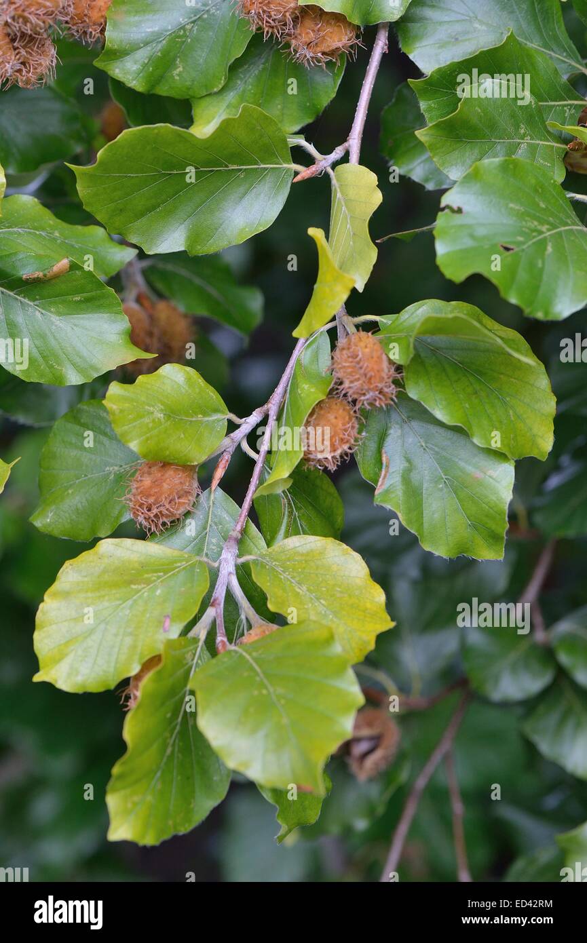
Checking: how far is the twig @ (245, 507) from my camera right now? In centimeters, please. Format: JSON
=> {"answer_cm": 43.1}
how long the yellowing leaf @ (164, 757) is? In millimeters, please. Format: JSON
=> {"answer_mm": 61}
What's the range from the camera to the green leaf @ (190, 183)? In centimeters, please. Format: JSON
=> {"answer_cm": 44.3}
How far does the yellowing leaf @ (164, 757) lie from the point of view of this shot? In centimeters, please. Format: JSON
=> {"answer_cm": 38.9}
